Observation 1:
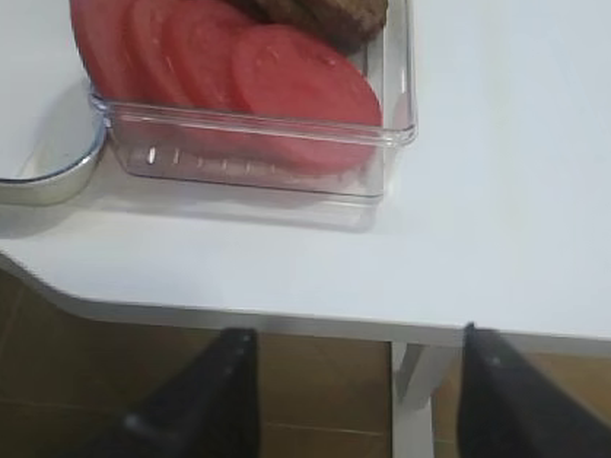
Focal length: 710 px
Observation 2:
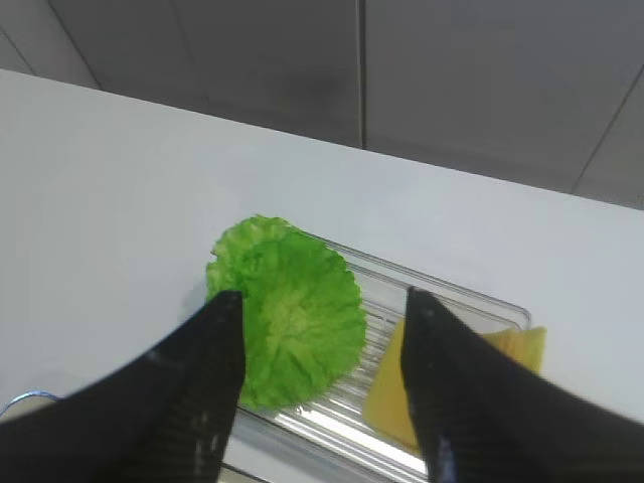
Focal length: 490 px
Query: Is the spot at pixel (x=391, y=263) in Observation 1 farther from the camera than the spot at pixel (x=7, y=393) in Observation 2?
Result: no
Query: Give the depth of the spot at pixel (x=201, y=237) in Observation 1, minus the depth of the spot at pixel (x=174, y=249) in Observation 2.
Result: -14.5 cm
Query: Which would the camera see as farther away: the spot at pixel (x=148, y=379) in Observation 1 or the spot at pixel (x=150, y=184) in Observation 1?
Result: the spot at pixel (x=148, y=379) in Observation 1
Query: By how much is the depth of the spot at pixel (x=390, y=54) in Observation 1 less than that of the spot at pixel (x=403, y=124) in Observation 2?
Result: 50.9 cm
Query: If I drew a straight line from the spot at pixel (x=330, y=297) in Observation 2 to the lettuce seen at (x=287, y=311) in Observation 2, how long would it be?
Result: 3.6 cm
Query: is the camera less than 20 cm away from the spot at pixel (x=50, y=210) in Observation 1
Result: no
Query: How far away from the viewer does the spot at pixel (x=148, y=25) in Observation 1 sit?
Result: 30.4 cm
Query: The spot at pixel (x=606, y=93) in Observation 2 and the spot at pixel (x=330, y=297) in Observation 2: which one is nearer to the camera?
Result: the spot at pixel (x=330, y=297) in Observation 2
